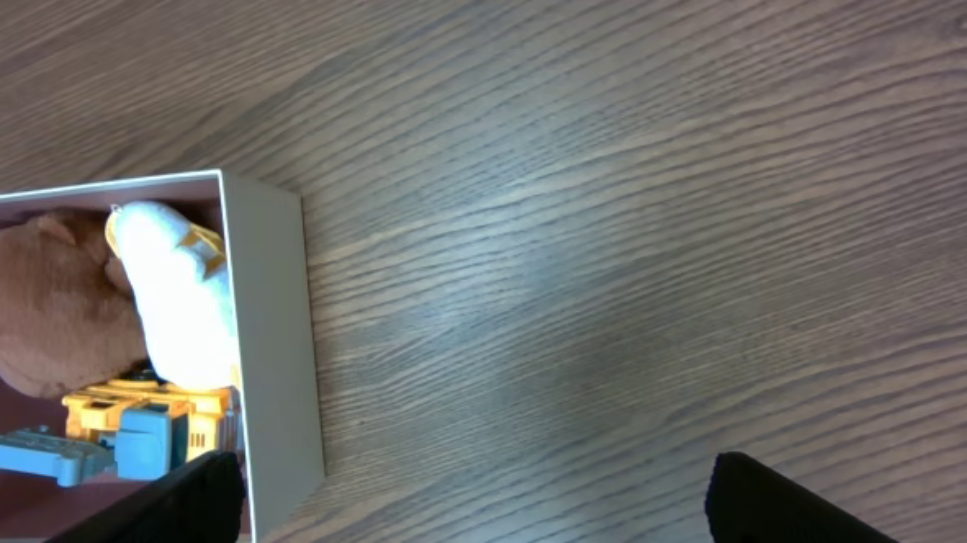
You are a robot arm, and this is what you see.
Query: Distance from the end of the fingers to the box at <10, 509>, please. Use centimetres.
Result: 37.4 centimetres
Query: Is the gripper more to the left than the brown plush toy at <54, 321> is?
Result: nope
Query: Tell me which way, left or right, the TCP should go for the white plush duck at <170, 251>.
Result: left
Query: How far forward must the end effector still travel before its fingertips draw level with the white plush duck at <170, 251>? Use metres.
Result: 0.207 metres
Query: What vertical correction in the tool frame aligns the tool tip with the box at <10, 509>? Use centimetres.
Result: 18.6 centimetres down
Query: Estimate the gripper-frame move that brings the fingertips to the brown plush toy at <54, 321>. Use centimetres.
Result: 23.2 centimetres to the left; 6.8 centimetres down; 18.7 centimetres forward
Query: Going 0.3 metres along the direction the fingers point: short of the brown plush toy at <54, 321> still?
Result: nope
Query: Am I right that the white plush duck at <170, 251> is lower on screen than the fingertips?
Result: nope
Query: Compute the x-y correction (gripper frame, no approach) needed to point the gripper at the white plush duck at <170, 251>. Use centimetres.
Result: 16.8 centimetres to the left; 3.3 centimetres down
